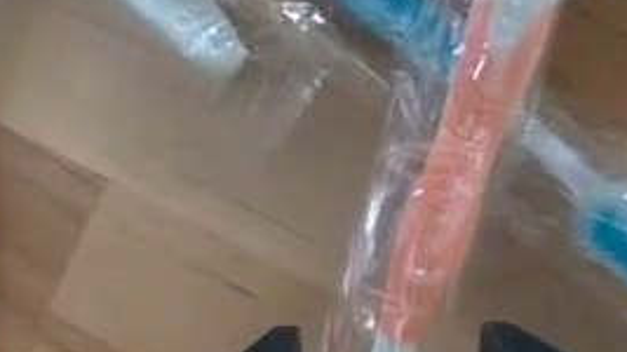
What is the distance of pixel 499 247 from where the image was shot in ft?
0.447

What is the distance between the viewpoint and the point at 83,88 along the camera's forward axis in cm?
15.3

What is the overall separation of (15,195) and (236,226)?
0.046m

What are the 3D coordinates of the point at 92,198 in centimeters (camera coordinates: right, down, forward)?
(-4.4, 0.5, 15.1)

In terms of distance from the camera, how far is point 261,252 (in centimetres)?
14.5

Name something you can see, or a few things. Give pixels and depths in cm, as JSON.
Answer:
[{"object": "orange-handled toothbrush", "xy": [468, 151], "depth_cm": 12.7}]

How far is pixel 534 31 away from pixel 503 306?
48 mm

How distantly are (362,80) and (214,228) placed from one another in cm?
4.0

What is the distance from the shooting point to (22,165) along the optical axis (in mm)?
154

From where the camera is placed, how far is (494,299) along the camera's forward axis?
0.136 m

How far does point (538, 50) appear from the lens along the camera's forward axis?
12.7cm

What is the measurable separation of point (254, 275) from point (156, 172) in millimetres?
28

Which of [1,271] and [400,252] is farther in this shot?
[1,271]

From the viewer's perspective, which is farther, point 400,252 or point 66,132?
point 66,132

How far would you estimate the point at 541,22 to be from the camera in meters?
0.127

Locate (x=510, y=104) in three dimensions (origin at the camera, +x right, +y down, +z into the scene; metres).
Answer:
(0.033, -0.012, 0.127)

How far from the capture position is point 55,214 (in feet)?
0.500
